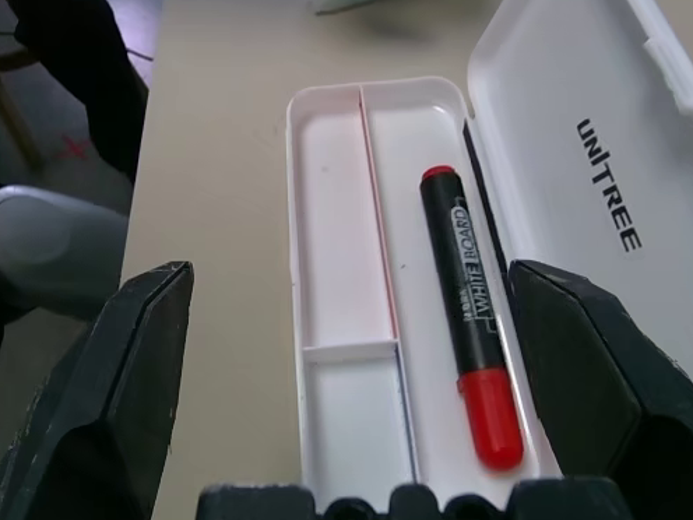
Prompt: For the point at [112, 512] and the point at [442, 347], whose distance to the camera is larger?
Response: point at [442, 347]

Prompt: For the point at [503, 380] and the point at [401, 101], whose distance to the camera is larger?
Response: point at [401, 101]

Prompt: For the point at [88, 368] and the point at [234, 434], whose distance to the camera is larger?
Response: point at [234, 434]

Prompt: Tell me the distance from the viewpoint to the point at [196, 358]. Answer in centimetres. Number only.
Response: 22.0

